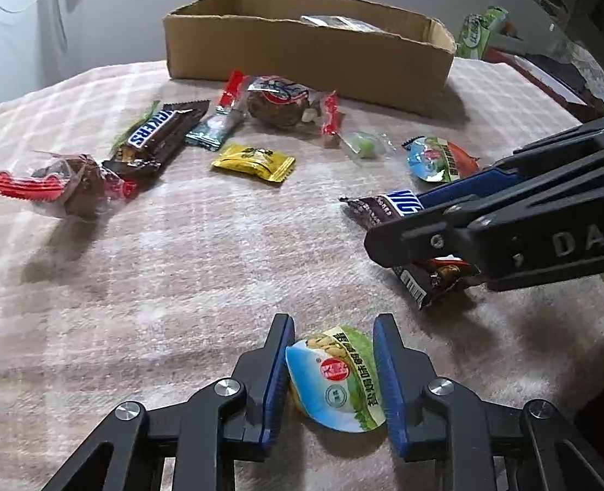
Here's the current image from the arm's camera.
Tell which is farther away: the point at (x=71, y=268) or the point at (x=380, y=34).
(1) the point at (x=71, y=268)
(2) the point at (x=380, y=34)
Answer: 2
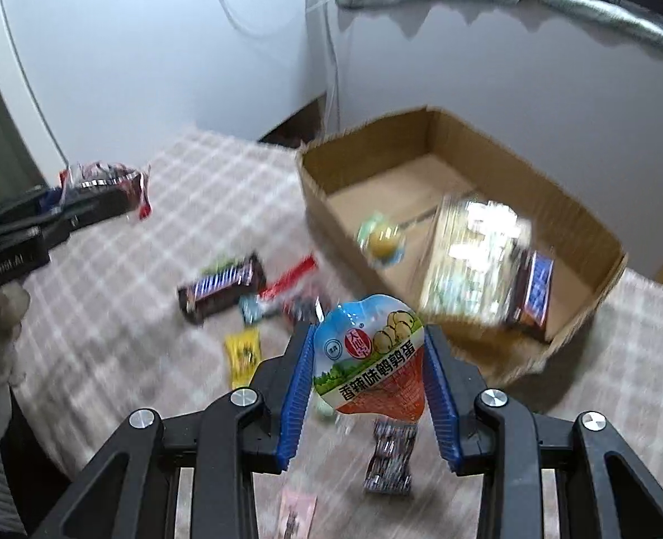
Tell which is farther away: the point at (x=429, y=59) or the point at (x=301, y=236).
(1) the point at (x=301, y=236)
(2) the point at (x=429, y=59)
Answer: 2
